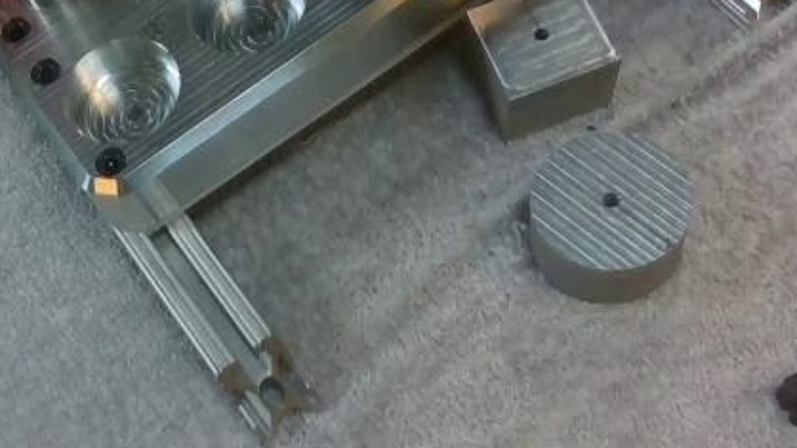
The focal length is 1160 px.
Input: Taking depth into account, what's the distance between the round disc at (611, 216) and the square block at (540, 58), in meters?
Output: It's about 0.063 meters.
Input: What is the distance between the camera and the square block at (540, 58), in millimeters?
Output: Roughly 395 millimeters.
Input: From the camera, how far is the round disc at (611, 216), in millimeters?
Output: About 369 millimeters from the camera.
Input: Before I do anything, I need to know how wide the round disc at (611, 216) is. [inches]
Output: About 2.0 inches.
